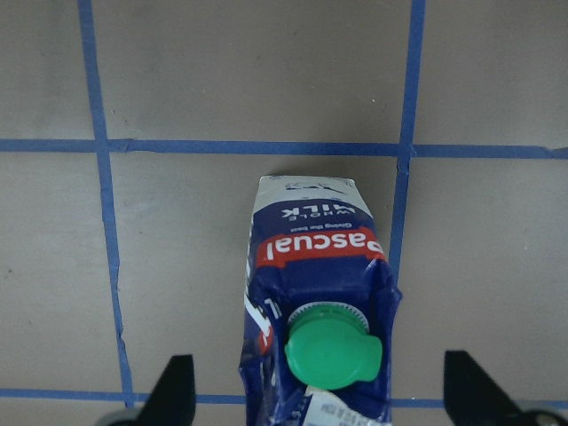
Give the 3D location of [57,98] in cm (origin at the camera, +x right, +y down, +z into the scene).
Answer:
(-17.8, -8.6, 31.3)

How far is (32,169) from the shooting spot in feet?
1.08

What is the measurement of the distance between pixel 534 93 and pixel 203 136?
252mm

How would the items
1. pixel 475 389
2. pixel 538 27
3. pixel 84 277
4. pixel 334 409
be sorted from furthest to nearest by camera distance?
pixel 84 277
pixel 538 27
pixel 334 409
pixel 475 389

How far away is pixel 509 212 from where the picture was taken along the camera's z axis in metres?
0.33

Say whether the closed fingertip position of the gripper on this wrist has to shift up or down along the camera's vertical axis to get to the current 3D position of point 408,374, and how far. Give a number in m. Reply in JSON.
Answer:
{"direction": "down", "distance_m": 0.092}

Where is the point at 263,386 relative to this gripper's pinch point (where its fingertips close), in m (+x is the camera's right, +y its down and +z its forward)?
(-0.022, 0.015, 0.015)

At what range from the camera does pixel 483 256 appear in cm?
34.4

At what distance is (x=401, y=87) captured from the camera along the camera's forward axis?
0.31 metres

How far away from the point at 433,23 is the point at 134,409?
42.7 cm

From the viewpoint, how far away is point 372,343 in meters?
0.15

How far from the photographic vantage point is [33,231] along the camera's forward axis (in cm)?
34.6

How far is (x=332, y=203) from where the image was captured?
0.21 metres

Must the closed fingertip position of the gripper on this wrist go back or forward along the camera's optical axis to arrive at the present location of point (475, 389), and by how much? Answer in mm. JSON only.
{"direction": "back", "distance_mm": 39}

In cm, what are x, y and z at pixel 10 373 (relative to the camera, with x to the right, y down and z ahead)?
(-26.7, 15.6, 38.9)

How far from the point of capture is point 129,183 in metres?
0.33

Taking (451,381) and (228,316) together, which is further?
(228,316)

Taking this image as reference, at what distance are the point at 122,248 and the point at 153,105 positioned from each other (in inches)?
4.87

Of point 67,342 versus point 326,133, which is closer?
point 326,133

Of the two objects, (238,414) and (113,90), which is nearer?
(113,90)

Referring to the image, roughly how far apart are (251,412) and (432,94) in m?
0.25

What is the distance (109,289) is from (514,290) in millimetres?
352

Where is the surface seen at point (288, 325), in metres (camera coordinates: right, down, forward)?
(0.000, 0.044, 0.157)

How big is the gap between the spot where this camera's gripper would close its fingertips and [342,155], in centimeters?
19.5

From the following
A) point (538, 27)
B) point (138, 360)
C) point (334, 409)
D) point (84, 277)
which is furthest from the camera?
point (138, 360)

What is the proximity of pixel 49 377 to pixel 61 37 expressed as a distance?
0.31 meters

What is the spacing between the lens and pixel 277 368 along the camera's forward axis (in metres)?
0.15
